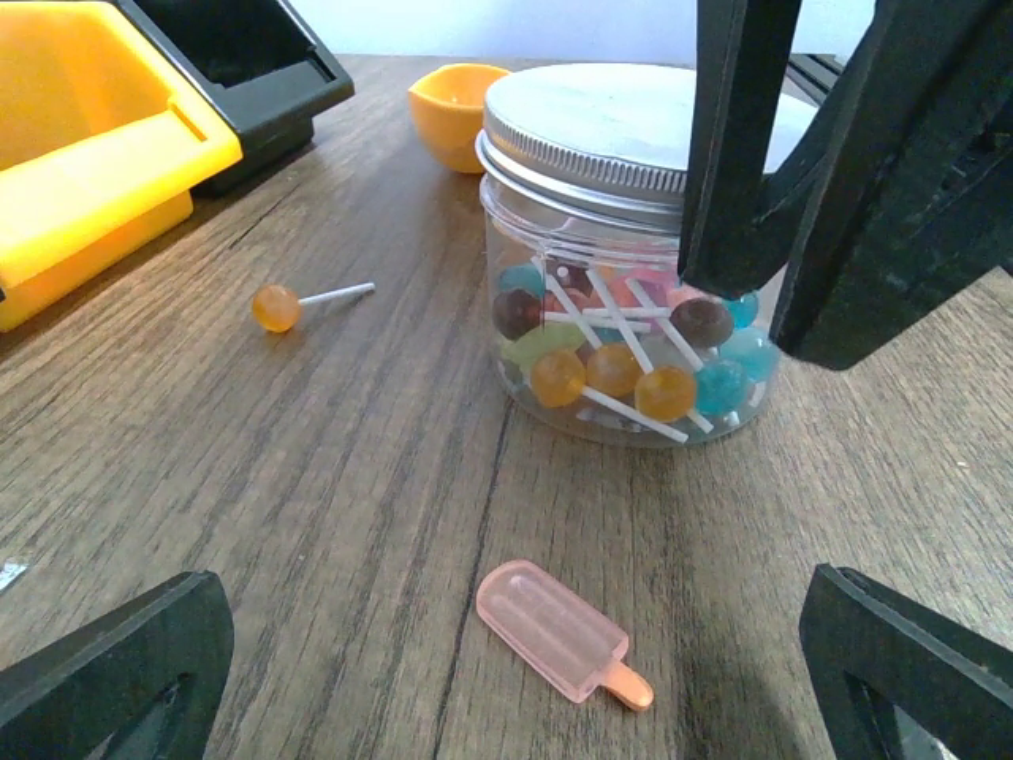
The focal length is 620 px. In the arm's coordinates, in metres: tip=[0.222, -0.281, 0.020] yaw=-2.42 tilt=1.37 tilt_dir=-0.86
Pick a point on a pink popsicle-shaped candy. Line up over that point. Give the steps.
Pink popsicle-shaped candy: at (546, 624)
Spot straight below the gripper: (513, 667)
Error right in the picture ≈ 0.006 m
Error up in the picture ≈ 0.007 m
Picture right, in the arm's axes = (cos(yaw), sin(yaw)) = (cos(-2.42), sin(-2.42)) = (-0.751, -0.661)
Picture up, in the arm's axes = (-sin(yaw), cos(yaw)) = (0.661, -0.751)
Move = error right × picture right + error up × picture up = 0.006 × (-0.751, -0.661) + 0.007 × (0.661, -0.751) = (0.000, -0.009) m
Target = tip + move = (0.222, -0.281) + (0.000, -0.009) = (0.222, -0.290) m
Length of the move = √(0.000² + (-0.009)²) = 0.009 m
Lined up before the move (within 0.02 m)? 0.009 < 0.02, so yes
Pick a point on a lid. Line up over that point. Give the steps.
Lid: at (589, 138)
Spot straight below the gripper: (513, 667)
Error right in the picture ≈ 0.013 m
Error up in the picture ≈ 0.067 m
Picture right, in the arm's axes = (cos(yaw), sin(yaw)) = (cos(-2.42), sin(-2.42)) = (-0.751, -0.661)
Picture up, in the arm's axes = (-sin(yaw), cos(yaw)) = (0.661, -0.751)
Move = error right × picture right + error up × picture up = 0.013 × (-0.751, -0.661) + 0.067 × (0.661, -0.751) = (0.035, -0.059) m
Target = tip + move = (0.222, -0.281) + (0.035, -0.059) = (0.257, -0.340) m
Length of the move = √(0.035² + (-0.059)²) = 0.069 m
Lined up before the move (within 0.02 m)? 0.069 ≥ 0.02, so no
